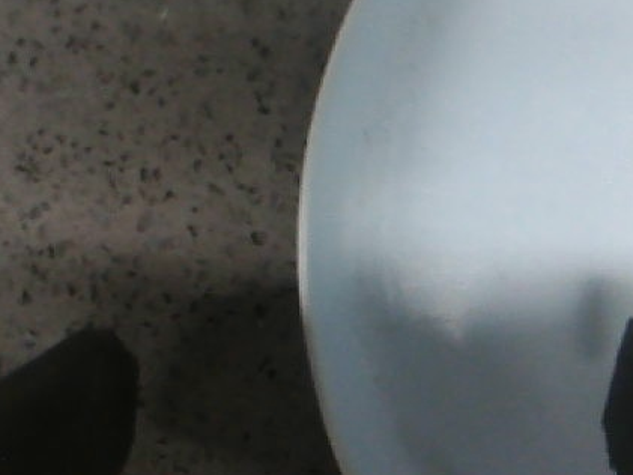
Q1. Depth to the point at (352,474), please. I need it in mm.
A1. That's 119 mm.

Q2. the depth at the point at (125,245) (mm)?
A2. Roughly 136 mm.

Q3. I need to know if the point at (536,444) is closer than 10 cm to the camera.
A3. no

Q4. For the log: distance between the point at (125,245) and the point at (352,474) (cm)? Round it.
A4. That's roughly 6 cm.

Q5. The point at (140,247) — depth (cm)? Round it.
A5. 14 cm.

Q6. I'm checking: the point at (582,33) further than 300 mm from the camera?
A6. no

